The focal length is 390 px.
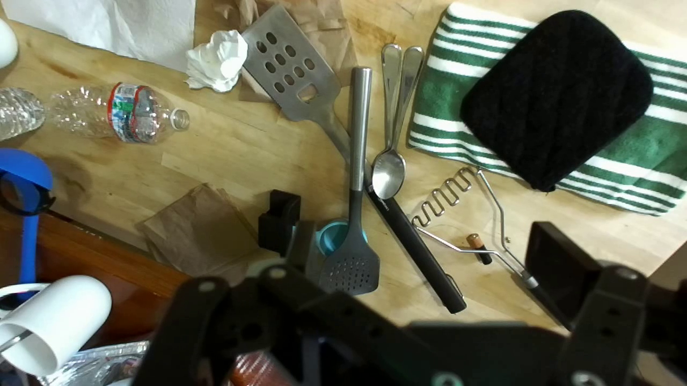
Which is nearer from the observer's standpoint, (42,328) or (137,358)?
(42,328)

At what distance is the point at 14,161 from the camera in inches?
16.51

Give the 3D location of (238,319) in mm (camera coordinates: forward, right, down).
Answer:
(111, -30, 35)

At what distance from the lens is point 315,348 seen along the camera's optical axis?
0.316ft

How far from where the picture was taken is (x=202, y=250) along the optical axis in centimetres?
65.8

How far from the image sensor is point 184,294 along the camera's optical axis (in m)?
0.103

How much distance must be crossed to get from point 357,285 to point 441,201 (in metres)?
0.186

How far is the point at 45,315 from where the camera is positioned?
439 mm

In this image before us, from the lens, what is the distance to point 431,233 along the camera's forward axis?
56.7 centimetres

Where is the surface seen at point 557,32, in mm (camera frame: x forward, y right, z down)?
(403, 217, -166)

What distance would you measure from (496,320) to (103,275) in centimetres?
56.6

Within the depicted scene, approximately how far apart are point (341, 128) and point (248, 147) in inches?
5.52

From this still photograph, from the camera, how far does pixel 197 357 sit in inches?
3.27

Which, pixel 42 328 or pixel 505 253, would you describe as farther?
pixel 505 253

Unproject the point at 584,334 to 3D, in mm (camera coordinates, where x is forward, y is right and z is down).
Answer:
(83, 50, 29)

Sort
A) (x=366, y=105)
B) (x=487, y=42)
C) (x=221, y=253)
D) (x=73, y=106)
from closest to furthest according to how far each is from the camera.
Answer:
(x=487, y=42) < (x=366, y=105) < (x=73, y=106) < (x=221, y=253)

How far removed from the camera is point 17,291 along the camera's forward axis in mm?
485

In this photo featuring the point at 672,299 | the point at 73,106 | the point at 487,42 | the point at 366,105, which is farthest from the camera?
the point at 73,106

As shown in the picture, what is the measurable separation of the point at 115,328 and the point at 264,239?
0.236m

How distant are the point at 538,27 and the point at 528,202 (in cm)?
21.7

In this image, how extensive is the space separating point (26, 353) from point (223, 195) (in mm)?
297

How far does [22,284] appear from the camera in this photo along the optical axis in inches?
19.84

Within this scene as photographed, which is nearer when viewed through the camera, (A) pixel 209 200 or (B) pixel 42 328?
(B) pixel 42 328
